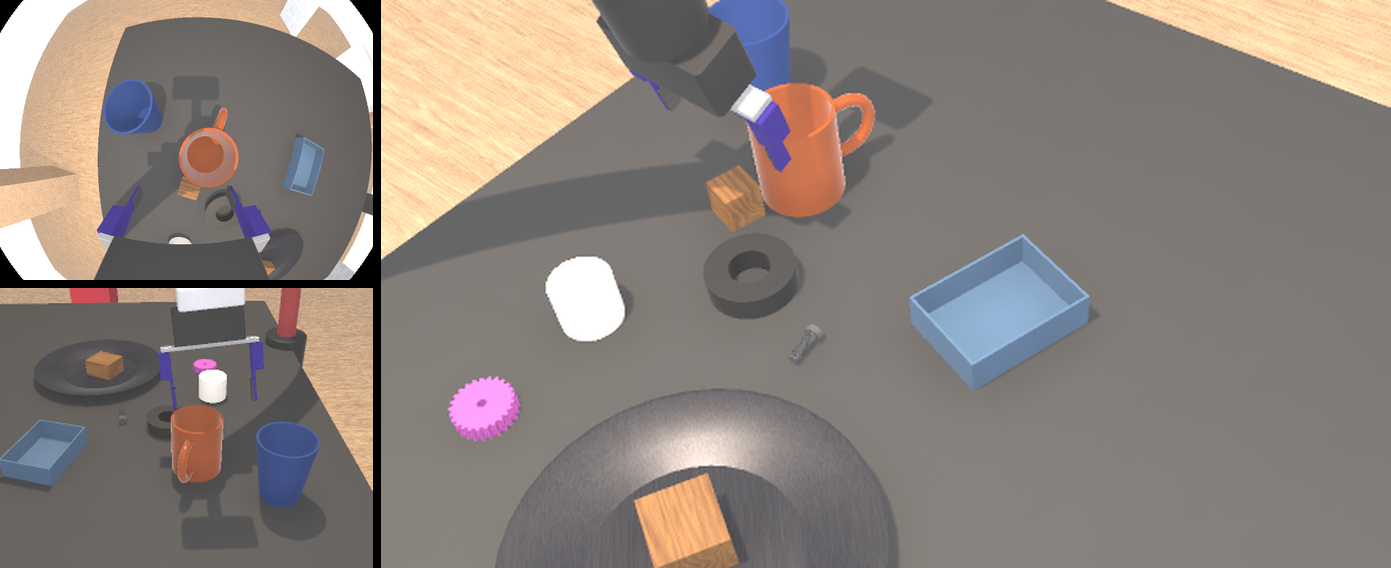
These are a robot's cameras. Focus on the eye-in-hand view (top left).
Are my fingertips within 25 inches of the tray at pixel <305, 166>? Yes.
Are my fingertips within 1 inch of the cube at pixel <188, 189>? No.
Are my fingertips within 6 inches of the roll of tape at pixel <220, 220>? Yes.
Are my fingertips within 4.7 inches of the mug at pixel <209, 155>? Yes.
